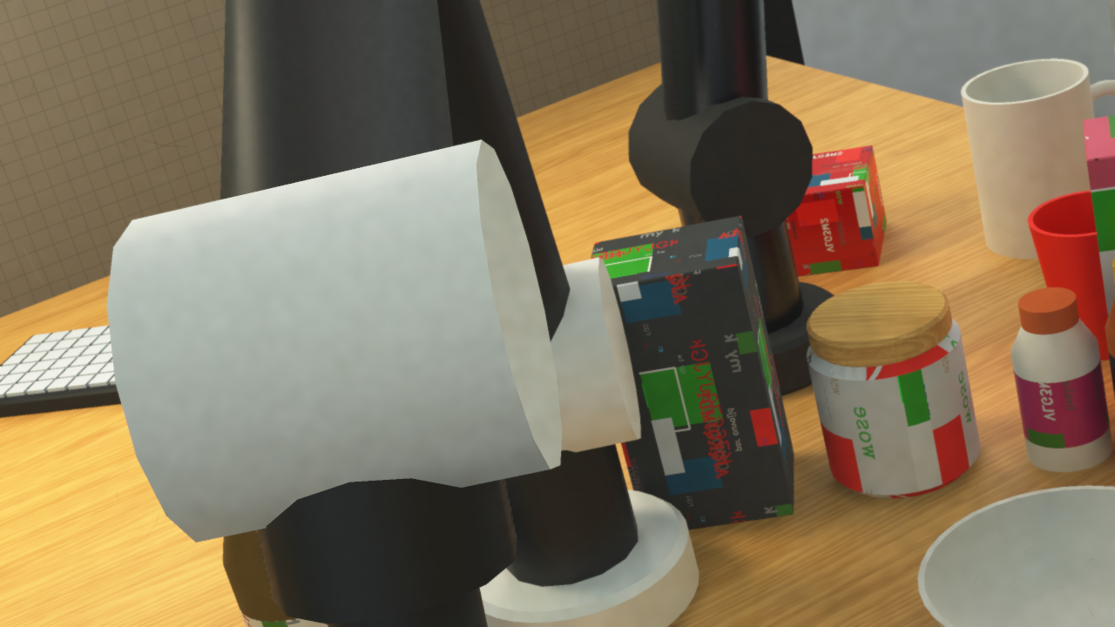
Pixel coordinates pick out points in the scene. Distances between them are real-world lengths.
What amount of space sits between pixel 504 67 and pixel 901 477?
36.11 inches

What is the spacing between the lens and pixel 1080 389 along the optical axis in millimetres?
954

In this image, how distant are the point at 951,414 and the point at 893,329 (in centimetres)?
5.9

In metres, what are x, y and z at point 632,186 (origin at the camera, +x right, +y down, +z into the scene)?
(0.065, -0.109, 1.551)

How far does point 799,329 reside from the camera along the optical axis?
113.4 centimetres

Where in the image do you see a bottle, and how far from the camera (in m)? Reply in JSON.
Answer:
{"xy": [1059, 384], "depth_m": 0.953}

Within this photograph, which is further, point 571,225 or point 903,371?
point 571,225

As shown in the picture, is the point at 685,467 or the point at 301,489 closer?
the point at 301,489

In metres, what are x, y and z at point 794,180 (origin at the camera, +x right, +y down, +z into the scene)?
(0.144, -0.081, 1.098)

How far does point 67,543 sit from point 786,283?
19.76 inches

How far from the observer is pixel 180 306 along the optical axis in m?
0.476

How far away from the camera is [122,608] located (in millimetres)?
1096

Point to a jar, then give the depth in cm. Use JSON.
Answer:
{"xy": [892, 389], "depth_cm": 95.8}

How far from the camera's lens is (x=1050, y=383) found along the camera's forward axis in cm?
95.4

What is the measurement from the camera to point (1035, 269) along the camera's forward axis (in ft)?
3.971

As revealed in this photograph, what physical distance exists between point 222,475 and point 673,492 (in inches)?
21.65

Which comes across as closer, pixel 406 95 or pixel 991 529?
pixel 406 95

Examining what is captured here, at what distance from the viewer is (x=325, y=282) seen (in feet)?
1.543

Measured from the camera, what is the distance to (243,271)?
475 mm
